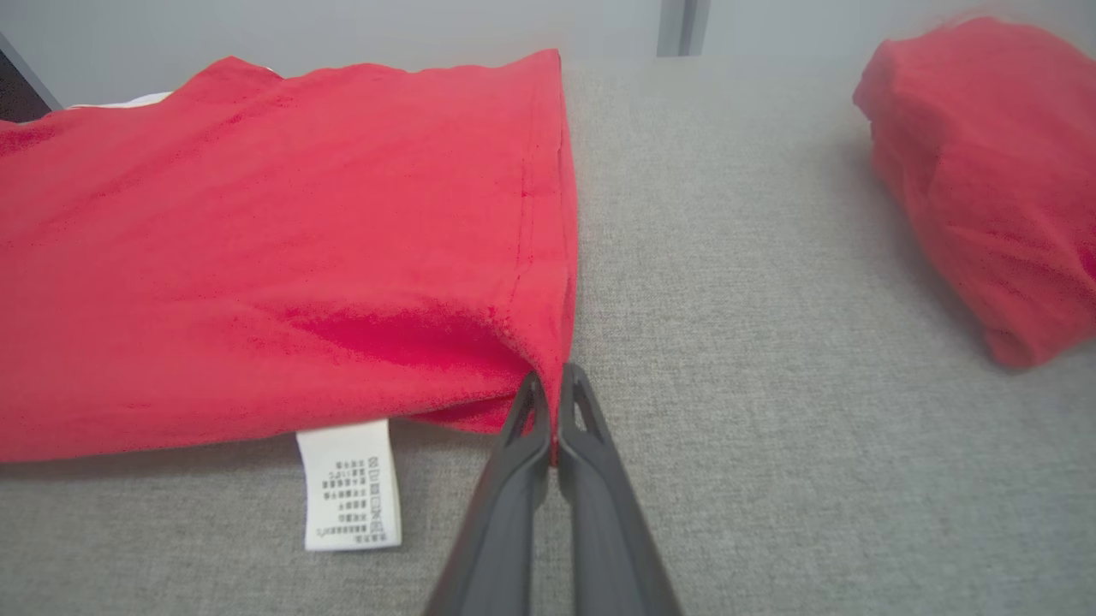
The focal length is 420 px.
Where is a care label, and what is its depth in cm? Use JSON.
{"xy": [349, 483], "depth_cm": 10.5}
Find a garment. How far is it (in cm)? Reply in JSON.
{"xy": [256, 256], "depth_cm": 16.5}
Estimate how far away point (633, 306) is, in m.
0.150
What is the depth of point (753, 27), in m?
0.554
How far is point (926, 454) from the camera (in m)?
0.115
